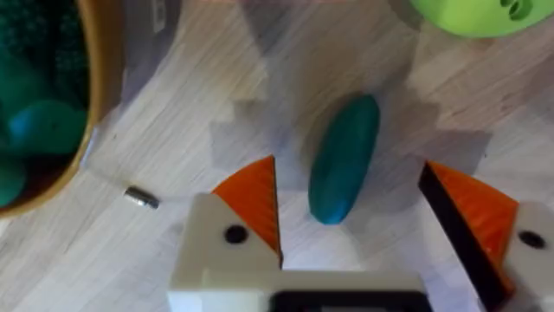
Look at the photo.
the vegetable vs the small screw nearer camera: the vegetable
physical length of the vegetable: 0.087 m
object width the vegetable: 0.031 m
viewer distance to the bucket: 0.100 m
